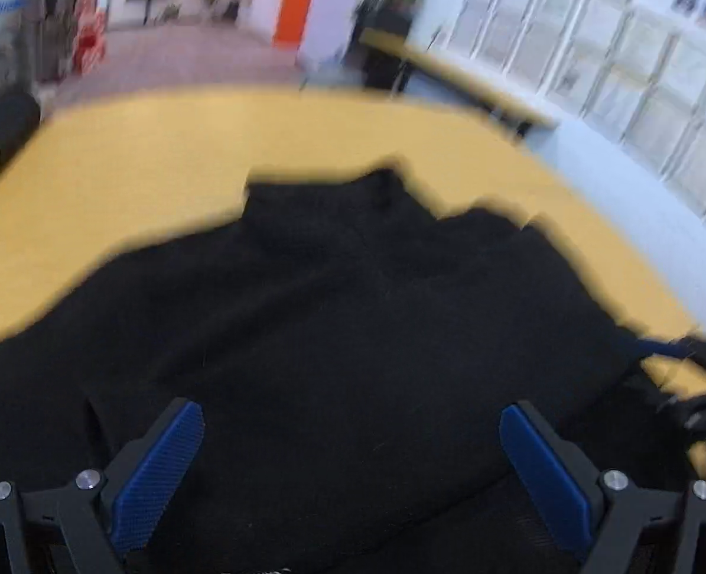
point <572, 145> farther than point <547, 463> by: 4.2 feet
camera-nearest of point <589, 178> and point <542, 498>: point <542, 498>
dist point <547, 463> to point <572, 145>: 5.7 feet
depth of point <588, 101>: 4.0 feet
